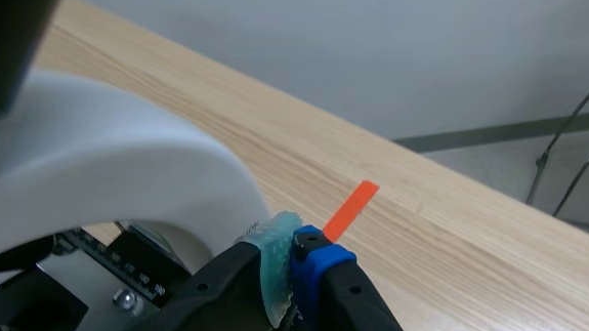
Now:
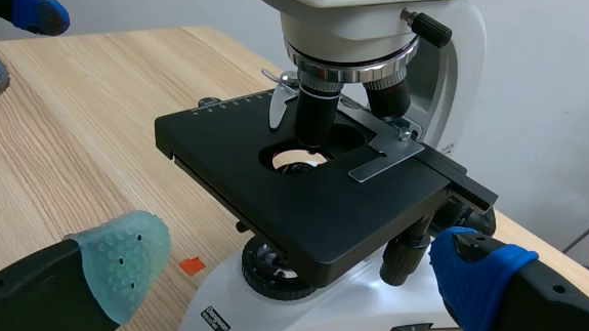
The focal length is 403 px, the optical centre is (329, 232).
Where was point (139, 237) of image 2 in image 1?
moved
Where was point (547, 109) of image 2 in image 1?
out of view
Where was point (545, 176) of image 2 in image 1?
[540, 26]
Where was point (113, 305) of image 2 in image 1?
on the gripper
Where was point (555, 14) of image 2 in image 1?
out of view
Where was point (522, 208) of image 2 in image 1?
[520, 71]
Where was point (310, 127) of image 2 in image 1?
out of view
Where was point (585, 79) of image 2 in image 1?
out of view
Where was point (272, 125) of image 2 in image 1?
out of view
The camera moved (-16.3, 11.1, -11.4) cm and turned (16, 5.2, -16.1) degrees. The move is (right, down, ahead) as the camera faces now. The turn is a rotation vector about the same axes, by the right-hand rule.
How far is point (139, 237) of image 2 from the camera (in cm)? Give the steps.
Match in image 1: it moved, so can't triangulate
Estimated depth: about 10.8 cm
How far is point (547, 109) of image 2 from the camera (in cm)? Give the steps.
Match in image 1: out of view, so can't triangulate
Estimated depth: about 119.7 cm
